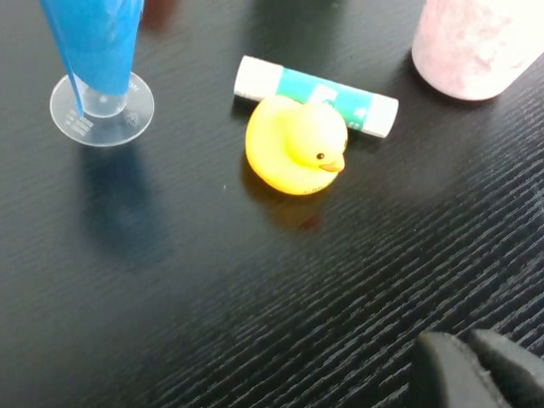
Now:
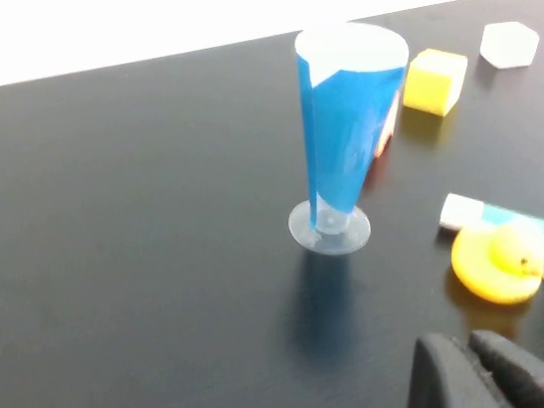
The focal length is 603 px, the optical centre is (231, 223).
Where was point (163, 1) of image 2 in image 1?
out of view
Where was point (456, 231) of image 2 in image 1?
[254, 104]
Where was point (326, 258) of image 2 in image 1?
[98, 153]
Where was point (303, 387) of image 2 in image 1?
[68, 343]
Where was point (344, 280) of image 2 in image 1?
[120, 183]
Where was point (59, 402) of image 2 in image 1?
out of view
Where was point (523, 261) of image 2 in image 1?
[320, 155]
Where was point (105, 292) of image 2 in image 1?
out of view
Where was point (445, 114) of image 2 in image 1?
out of view
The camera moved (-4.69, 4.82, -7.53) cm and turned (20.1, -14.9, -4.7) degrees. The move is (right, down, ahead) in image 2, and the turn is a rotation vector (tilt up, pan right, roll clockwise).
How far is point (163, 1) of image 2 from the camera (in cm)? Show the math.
Match in image 1: out of view, so can't triangulate
Depth by eye ≈ 59.4 cm
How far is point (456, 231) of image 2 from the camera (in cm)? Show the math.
Match in image 1: (254, 104)
Lens distortion: small
Corrected for the turn = (254, 104) rotated by (-20.1, 14.9, 4.7) degrees = (418, 327)
Shift in y = 327 - 231 = 96 px
Pixels from centre = 327 - 223 = 104 px
Depth = (focal length × move down - pixels from centre × move ahead) / shift = (603 × 4.82 - 104 × (-7.53)) / 96 = (2906.46 - (-783.12)) / 96 = 3689.58 / 96 = 38.4 cm
